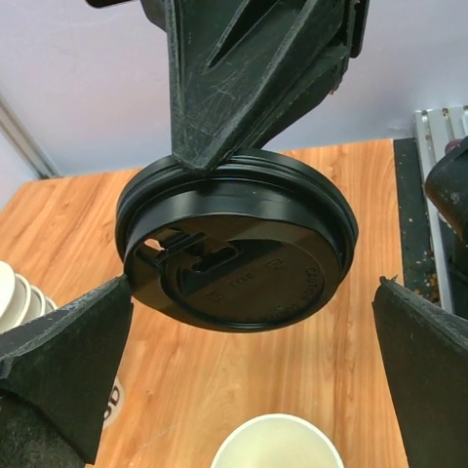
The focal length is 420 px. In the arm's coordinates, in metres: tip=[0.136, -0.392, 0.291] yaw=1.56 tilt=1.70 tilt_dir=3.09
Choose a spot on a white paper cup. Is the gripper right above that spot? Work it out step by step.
White paper cup: pixel (276, 441)
Where the gripper would land: (253, 287)
Gap right in the picture ≈ -0.038 m (measured in the arm's xy plane; from this camera angle, the point appears right of the landing spot)
Gap up in the picture ≈ 0.018 m (measured in the arm's xy plane; from this camera angle, the point appears below the landing spot)
Picture right, in the arm's axes = (cos(yaw), sin(yaw)) = (cos(1.56), sin(1.56)) = (0.011, 1.000)
Picture up, in the arm's axes = (-sin(yaw), cos(yaw)) = (-1.000, 0.011)
Move = gap right * picture right + gap up * picture up = -0.038 * (0.011, 1.000) + 0.018 * (-1.000, 0.011) = (-0.018, -0.038) m
New position = tip + move = (0.136, -0.392) + (-0.018, -0.038) = (0.118, -0.430) m
Distance to move = sqrt((-0.018)^2 + (-0.038)^2) = 0.042 m
Lined up (within 0.02 m)? 0.042 >= 0.02, so no
